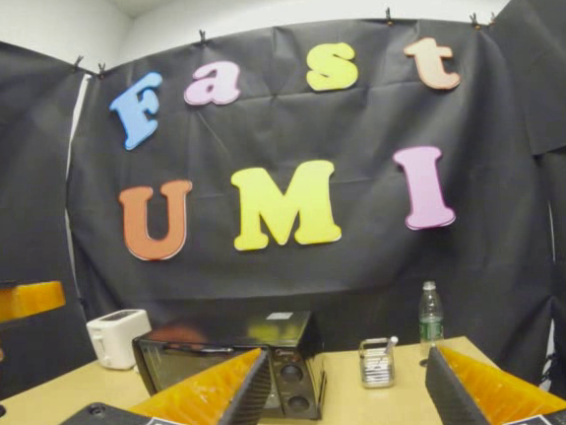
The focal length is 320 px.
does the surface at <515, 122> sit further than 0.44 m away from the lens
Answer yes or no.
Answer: yes
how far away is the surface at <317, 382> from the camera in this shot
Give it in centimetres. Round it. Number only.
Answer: 53
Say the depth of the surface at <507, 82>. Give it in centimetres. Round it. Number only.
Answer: 89
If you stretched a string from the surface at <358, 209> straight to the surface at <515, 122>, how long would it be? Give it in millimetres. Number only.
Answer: 702
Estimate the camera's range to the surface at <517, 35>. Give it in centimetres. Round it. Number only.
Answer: 76
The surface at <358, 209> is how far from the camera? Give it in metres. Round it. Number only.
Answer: 1.01
